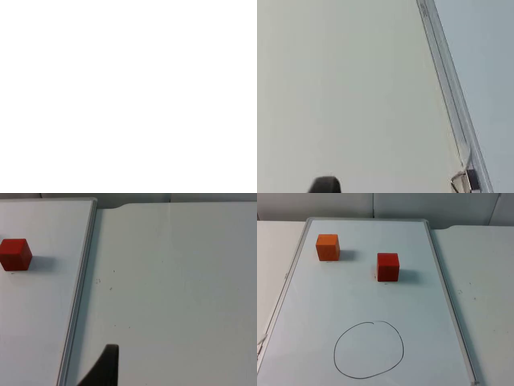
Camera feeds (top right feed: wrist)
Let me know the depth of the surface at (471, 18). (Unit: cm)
55.1cm
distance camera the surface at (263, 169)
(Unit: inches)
17.5in
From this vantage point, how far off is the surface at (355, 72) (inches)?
20.2in
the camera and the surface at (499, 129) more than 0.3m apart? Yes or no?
Yes
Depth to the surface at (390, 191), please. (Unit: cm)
43.1cm
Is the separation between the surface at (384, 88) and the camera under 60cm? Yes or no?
Yes
